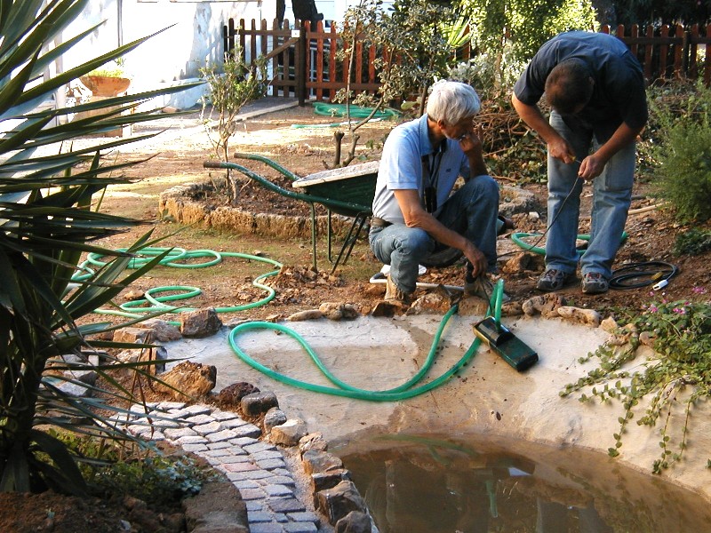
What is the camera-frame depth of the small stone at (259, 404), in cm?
399.0
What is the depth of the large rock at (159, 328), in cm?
491.8
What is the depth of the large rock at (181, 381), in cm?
421.9
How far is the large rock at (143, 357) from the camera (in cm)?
445.3
